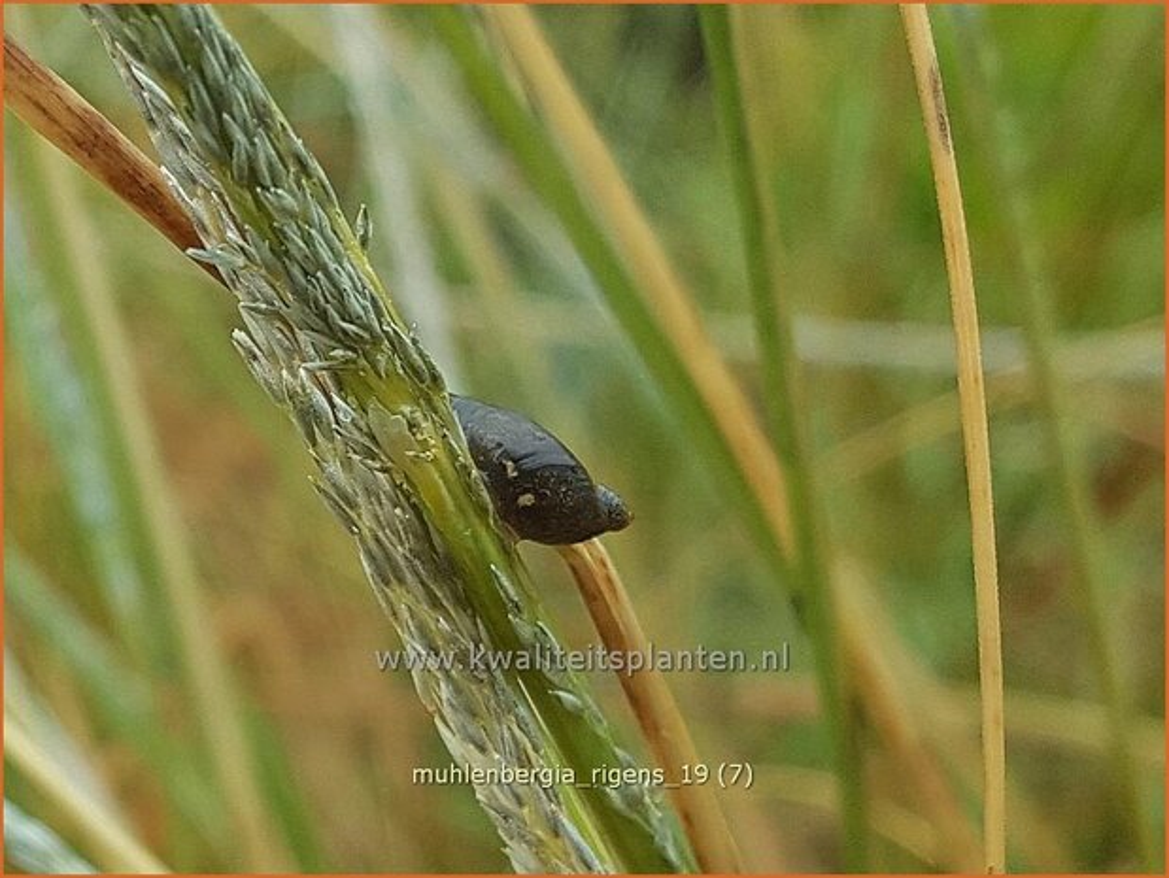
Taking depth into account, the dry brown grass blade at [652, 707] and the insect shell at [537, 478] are 2 centimetres apart.
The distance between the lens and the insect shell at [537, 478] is 9 centimetres.
